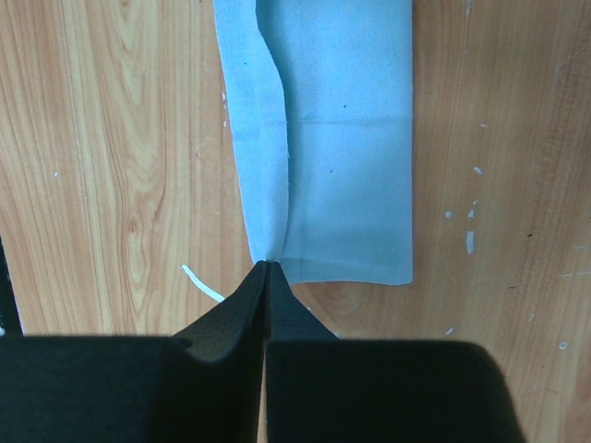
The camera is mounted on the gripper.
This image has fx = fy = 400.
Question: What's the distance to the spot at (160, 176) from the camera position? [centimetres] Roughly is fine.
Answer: 16

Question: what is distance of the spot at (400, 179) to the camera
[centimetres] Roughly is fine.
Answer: 14

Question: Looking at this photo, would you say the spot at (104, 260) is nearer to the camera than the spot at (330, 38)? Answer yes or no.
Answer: no

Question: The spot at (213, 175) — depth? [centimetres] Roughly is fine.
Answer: 16

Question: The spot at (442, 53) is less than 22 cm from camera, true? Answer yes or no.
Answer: yes

